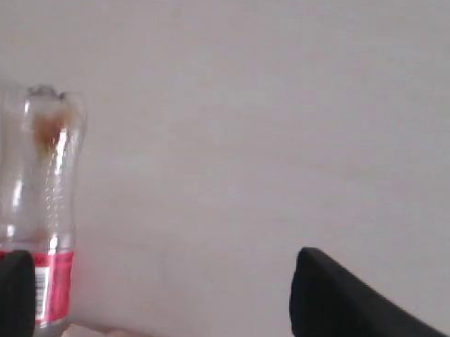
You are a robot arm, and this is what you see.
Give the horizontal offset in the image from the fingertips to the bottle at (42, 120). (Unit: inches)
3.8 left

How far from the camera would you say the bottle is? (Unit: inches) Leave out the unit.
14.4

